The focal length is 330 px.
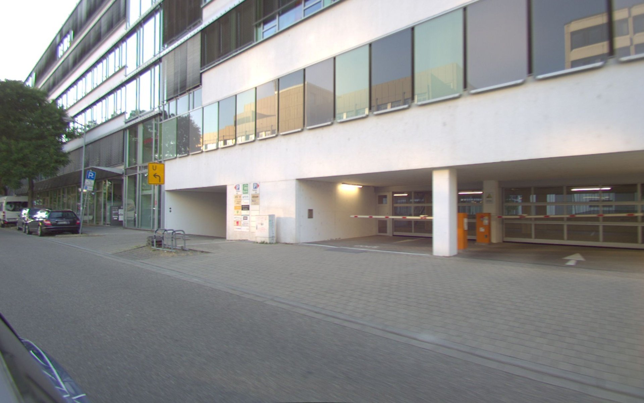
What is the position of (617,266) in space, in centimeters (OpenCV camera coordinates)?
(641, 136, 713)

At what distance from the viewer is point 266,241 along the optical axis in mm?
12302

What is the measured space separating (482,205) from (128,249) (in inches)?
516

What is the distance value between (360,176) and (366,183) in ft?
10.8

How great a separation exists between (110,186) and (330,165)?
992 inches

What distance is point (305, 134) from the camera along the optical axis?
11.9 m

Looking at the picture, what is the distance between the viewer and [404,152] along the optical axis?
940cm

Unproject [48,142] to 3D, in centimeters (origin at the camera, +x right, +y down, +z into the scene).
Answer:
(-1858, -386, 2313)

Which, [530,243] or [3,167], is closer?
[530,243]

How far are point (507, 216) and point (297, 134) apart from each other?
797cm

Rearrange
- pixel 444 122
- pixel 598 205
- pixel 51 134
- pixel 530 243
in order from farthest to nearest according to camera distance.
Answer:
pixel 51 134
pixel 530 243
pixel 598 205
pixel 444 122

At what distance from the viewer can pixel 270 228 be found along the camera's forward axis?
1232cm

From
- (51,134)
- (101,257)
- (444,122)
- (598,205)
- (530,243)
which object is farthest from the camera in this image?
(51,134)

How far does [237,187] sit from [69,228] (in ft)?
36.1

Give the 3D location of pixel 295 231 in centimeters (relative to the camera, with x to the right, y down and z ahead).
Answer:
(-79, 109, 1218)

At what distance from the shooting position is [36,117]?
22.8 metres

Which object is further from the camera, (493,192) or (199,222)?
(199,222)

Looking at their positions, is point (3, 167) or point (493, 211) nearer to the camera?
point (493, 211)

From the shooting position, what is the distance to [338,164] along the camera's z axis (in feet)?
35.9

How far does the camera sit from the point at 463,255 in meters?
8.69

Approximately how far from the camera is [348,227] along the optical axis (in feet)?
48.1

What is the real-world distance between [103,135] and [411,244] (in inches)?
1007

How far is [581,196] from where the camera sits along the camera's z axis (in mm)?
11233
